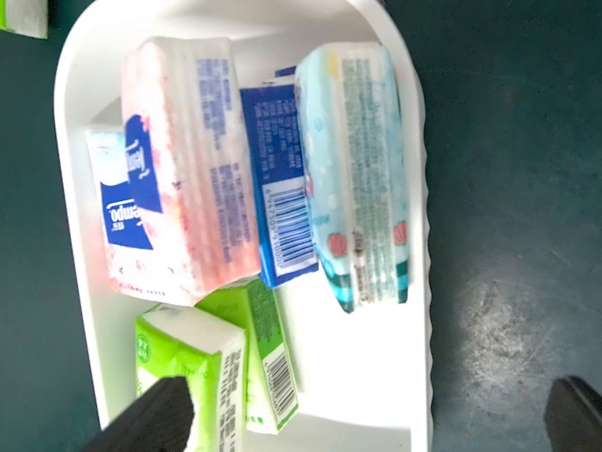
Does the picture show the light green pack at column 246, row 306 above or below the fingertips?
above
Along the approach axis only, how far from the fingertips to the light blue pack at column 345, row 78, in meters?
0.052 m
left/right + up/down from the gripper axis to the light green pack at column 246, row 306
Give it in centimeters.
left: 6.2 cm; down: 6.0 cm
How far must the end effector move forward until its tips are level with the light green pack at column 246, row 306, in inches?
3.8 in
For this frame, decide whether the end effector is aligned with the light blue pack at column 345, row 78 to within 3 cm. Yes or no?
no
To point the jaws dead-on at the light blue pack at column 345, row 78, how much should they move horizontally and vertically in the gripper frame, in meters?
left: 0.008 m; up: 0.060 m
